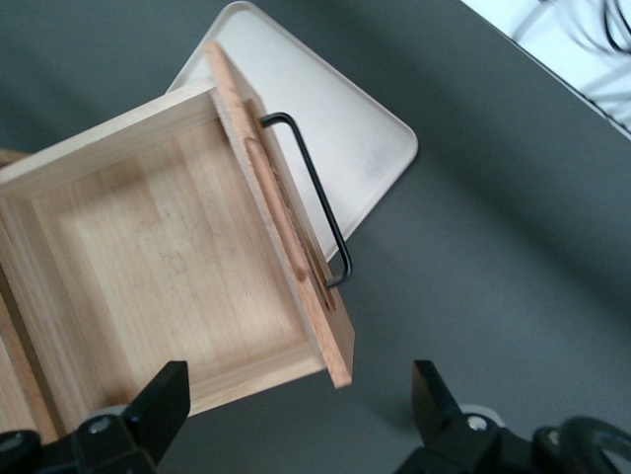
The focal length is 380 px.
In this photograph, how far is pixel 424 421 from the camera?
0.398ft

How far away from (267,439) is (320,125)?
532 millimetres

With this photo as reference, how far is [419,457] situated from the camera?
7.7cm

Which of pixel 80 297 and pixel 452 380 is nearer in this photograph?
pixel 80 297

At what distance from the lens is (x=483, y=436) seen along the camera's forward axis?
9.2 cm

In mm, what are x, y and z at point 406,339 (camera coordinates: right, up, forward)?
(136, -162, 601)

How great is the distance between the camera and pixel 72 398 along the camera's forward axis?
35.6 cm

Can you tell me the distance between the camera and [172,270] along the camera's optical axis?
0.423 meters

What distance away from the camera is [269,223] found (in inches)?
12.40

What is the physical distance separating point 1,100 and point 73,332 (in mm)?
543

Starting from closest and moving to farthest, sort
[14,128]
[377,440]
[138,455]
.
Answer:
[138,455] < [377,440] < [14,128]

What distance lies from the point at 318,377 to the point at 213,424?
210mm

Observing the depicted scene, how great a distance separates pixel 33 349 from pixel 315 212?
39.2cm

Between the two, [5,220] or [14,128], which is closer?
[5,220]

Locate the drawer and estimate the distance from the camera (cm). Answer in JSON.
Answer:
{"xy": [169, 268], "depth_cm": 42.3}

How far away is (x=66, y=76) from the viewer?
65.0 centimetres

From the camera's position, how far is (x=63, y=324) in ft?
1.243

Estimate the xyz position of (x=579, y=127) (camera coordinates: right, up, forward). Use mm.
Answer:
(375, 158, 545)
